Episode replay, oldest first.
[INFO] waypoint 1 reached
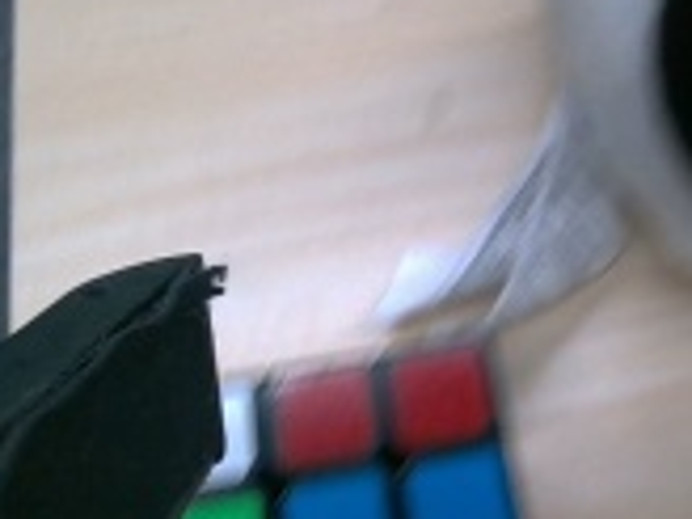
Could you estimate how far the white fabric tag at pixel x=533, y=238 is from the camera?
It's 21.3 centimetres away.
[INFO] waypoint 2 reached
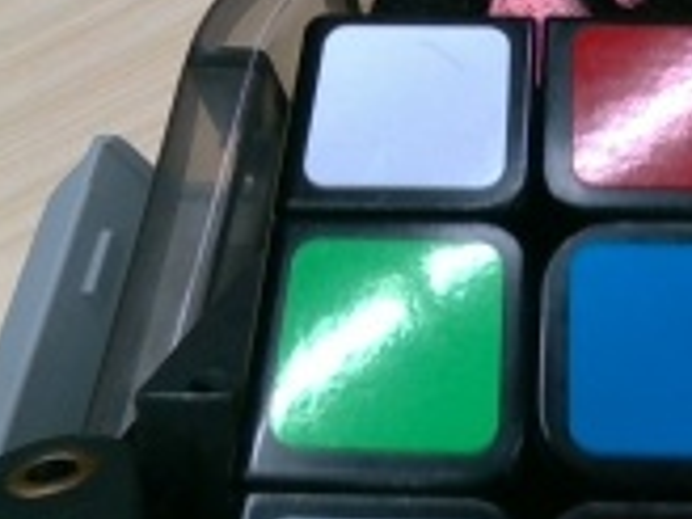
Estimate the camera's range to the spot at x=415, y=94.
8.4 centimetres or so.
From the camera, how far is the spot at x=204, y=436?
That's 7.9 centimetres.
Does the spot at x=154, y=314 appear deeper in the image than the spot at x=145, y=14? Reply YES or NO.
NO
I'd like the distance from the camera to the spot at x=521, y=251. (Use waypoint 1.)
Looks like 21.4 centimetres.
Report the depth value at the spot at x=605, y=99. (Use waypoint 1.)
Its depth is about 17.1 centimetres.
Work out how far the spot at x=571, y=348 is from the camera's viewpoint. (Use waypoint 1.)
The spot at x=571, y=348 sits about 20.7 centimetres away.
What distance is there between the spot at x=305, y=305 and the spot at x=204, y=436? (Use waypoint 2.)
It's about 1.4 centimetres.
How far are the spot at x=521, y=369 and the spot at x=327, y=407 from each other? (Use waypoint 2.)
My estimate is 1.5 centimetres.
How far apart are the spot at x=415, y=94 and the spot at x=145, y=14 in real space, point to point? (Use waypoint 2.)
About 23.4 centimetres, straight-line.
